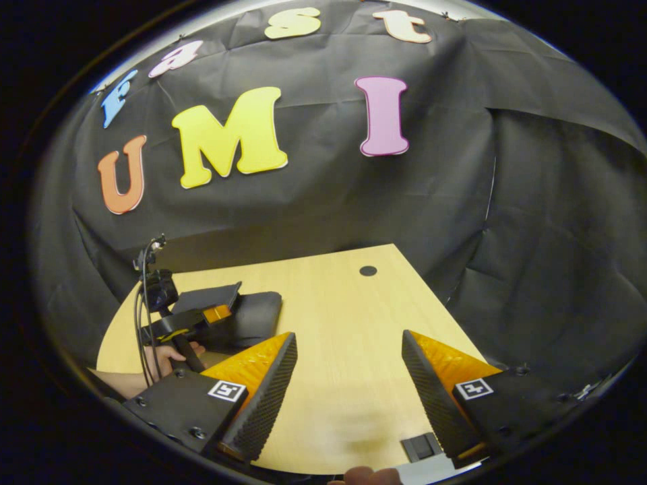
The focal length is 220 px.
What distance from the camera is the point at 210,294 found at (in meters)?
0.496

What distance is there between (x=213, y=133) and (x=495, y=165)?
99.2 cm

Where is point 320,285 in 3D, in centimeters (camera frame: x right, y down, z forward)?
(-1.1, 14.4, 63.5)

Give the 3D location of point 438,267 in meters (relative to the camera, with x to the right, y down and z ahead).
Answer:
(0.472, 0.118, 0.801)

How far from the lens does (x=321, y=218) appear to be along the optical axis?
0.711 metres

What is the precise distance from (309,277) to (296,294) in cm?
9.2

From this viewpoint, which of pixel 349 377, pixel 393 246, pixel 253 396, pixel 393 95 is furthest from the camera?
pixel 393 246

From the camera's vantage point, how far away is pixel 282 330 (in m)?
0.490

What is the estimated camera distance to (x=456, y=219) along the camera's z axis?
0.700 metres

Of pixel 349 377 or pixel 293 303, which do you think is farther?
pixel 293 303

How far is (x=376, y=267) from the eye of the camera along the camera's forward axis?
67.8 centimetres

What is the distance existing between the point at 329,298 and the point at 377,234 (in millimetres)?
329

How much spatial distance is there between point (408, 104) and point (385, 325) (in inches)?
28.40

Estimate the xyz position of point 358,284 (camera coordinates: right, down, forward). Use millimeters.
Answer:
(100, 139, 616)

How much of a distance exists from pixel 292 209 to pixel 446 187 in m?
0.538

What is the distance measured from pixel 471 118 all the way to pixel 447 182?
31.0 centimetres

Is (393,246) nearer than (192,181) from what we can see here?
No

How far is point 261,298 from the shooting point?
0.572 metres

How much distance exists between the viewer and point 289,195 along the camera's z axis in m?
0.656

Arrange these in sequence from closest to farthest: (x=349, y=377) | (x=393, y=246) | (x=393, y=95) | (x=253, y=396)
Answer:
1. (x=253, y=396)
2. (x=349, y=377)
3. (x=393, y=95)
4. (x=393, y=246)

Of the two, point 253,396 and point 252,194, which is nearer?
point 253,396

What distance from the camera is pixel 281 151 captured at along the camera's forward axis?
58.5 cm

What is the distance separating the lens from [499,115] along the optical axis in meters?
0.477
